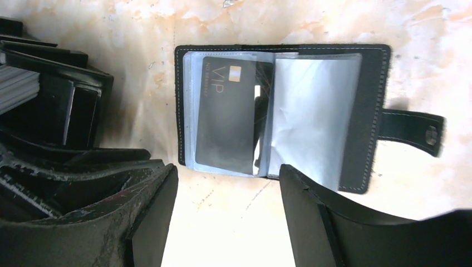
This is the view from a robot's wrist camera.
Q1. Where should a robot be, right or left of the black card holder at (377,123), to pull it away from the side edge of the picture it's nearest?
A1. left

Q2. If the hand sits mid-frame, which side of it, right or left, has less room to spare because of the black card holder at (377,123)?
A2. right

